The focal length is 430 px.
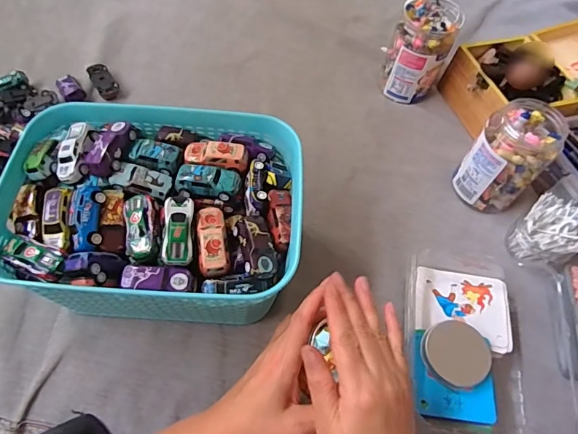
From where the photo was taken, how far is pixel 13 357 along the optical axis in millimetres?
441

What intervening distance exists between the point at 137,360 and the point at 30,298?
14.4 cm

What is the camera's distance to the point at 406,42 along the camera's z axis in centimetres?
61.1

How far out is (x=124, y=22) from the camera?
704mm

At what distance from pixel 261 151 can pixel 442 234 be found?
26.8 cm

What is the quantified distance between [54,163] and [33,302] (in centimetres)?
16.9

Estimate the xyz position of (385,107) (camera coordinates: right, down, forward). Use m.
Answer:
(0.151, -0.171, 0.671)

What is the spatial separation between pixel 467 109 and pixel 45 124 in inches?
22.08

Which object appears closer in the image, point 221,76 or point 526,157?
point 526,157

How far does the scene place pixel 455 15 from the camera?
603 millimetres

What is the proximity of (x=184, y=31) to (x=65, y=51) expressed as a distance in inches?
7.71

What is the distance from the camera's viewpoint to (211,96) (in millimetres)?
643

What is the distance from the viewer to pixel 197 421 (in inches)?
13.25

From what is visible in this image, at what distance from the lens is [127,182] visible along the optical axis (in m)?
0.406

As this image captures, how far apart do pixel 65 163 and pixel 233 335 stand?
25.0 centimetres

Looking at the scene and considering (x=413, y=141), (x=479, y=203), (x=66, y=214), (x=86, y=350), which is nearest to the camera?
(x=66, y=214)

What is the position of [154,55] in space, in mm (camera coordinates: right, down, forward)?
(-216, -260, 675)

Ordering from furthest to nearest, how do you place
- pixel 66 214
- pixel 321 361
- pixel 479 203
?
pixel 479 203
pixel 66 214
pixel 321 361

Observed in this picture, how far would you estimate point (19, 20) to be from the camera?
710 mm

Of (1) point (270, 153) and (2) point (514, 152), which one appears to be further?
(2) point (514, 152)

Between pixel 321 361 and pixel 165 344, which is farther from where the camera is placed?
pixel 165 344

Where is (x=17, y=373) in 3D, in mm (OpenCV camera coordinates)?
(-285, 164, 436)

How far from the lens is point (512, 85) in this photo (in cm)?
59.5
